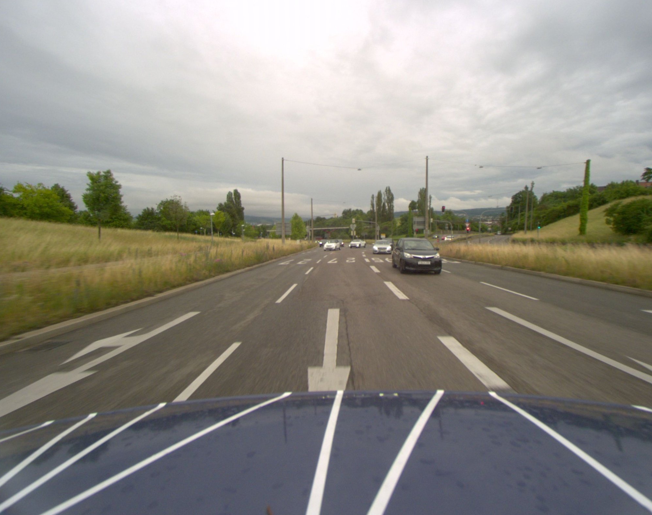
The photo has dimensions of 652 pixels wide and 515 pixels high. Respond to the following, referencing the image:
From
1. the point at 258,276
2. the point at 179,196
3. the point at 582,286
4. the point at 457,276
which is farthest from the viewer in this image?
the point at 179,196

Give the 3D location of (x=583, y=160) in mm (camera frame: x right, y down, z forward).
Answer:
(34114, -12804, 36706)

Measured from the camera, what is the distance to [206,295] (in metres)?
9.62

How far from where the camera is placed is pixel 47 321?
19.3 feet

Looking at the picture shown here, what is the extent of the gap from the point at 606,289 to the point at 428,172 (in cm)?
2990

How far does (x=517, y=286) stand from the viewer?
967 centimetres

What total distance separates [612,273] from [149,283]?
588 inches

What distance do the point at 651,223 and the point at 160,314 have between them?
49.1 meters

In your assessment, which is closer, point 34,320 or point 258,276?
point 34,320

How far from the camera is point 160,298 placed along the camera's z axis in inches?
340

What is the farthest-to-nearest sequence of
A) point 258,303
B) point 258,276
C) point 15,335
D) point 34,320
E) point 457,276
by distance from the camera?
1. point 258,276
2. point 457,276
3. point 258,303
4. point 34,320
5. point 15,335

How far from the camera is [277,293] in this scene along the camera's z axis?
31.5 feet

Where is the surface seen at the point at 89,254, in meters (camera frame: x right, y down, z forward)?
(-12.03, -0.22, 15.90)

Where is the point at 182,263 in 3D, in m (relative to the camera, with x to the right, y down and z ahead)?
(-5.54, 0.21, 11.93)

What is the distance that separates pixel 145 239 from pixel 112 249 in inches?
494

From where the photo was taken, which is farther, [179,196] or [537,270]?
[179,196]

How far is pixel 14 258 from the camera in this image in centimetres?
1352

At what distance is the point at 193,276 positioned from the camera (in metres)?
11.3

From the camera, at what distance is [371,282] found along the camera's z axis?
10.7 metres

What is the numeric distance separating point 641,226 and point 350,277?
124 feet

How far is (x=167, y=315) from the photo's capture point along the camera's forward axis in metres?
7.17

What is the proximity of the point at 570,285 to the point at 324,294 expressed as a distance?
8.49 m

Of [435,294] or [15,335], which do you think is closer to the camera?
[15,335]
